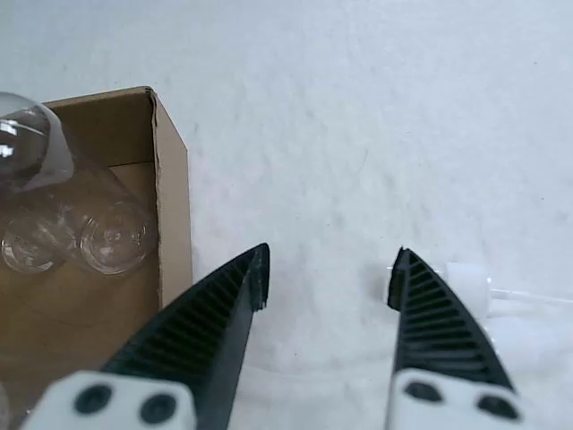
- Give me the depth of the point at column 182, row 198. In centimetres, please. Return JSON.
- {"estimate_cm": 20.0}
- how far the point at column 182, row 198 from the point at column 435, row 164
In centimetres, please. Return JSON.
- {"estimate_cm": 13.4}
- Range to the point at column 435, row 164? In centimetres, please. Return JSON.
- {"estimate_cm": 21.7}
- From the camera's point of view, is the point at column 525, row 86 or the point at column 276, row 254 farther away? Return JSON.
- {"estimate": "point at column 525, row 86"}
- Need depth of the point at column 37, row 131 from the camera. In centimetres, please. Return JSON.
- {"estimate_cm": 12.3}
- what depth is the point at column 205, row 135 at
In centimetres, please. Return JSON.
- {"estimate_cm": 23.4}
